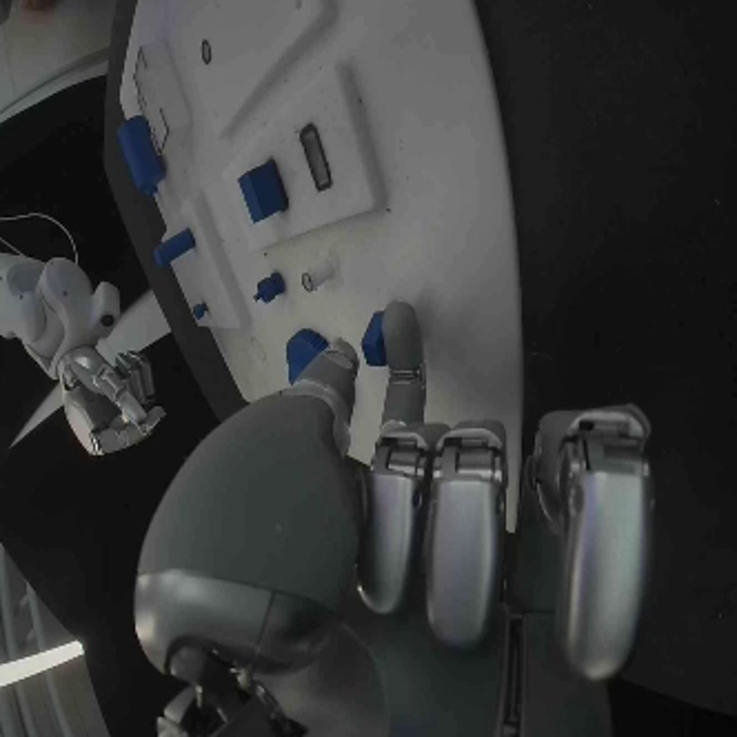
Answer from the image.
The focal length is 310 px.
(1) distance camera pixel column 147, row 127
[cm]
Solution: The camera is 21.3 centimetres from pixel column 147, row 127.
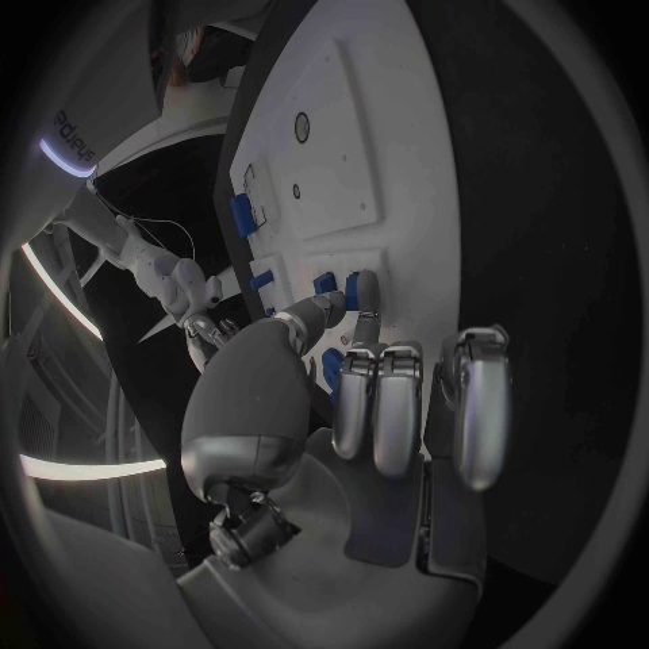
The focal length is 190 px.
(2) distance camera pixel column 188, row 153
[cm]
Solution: The camera is 91.8 centimetres from pixel column 188, row 153.
